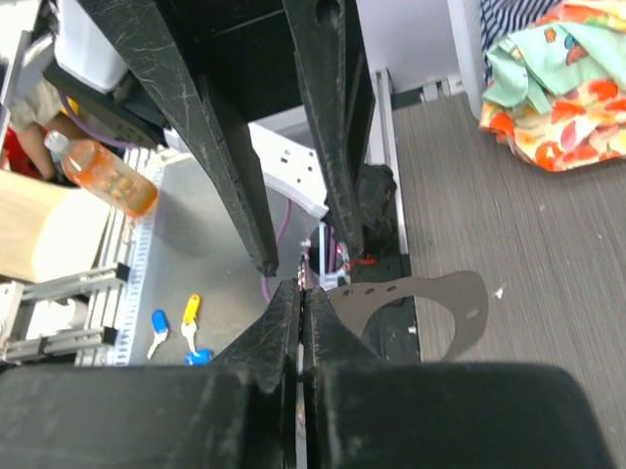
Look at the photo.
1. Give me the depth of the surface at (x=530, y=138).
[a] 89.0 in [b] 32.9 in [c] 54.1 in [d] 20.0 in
[d] 20.0 in
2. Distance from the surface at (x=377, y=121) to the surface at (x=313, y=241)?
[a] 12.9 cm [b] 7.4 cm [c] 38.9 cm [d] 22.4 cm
[d] 22.4 cm
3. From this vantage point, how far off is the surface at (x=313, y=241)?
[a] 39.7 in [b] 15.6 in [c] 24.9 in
[c] 24.9 in
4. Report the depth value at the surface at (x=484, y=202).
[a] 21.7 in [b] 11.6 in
[a] 21.7 in
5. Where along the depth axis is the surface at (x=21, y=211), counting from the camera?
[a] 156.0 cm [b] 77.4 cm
[a] 156.0 cm
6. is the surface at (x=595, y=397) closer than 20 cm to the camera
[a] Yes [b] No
[b] No
